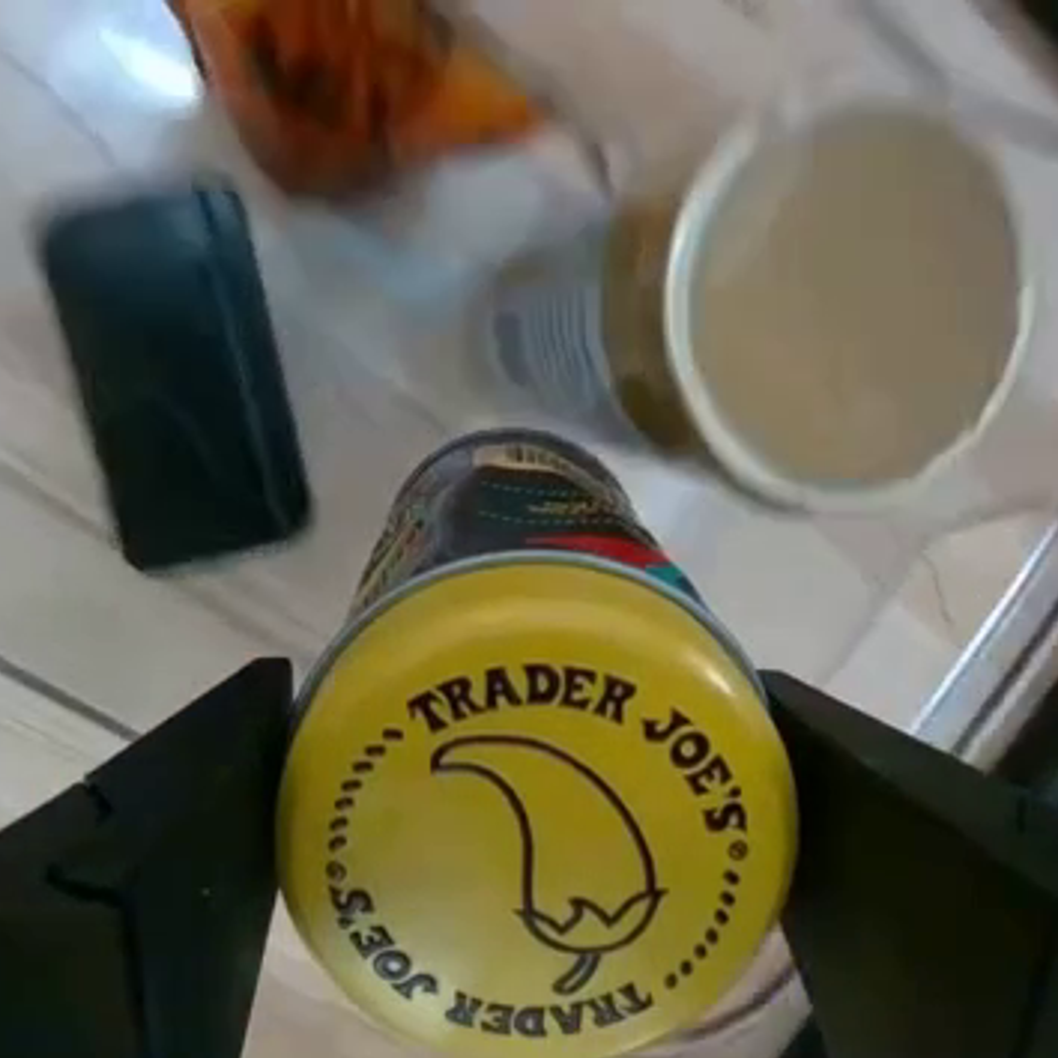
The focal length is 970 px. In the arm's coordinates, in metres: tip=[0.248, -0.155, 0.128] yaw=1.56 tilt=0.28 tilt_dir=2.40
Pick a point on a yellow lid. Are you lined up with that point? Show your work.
Yellow lid: at (539, 793)
Going straight down, the gripper lands at: (524, 704)
Offset right in the picture ≈ -0.006 m
Offset up in the picture ≈ 0.001 m
Picture right, in the arm's axes = (cos(yaw), sin(yaw)) = (cos(1.56), sin(1.56)) = (0.011, 1.000)
Picture up, in the arm's axes = (-sin(yaw), cos(yaw)) = (-1.000, 0.011)
Move = offset right * picture right + offset up * picture up = -0.006 * (0.011, 1.000) + 0.001 * (-1.000, 0.011) = (-0.001, -0.006) m
Target = tip + move = (0.248, -0.155) + (-0.001, -0.006) = (0.247, -0.161) m
Distance to move = sqrt((-0.001)^2 + (-0.006)^2) = 0.006 m
Lined up (within 0.02 m)? 0.006 < 0.02, so yes
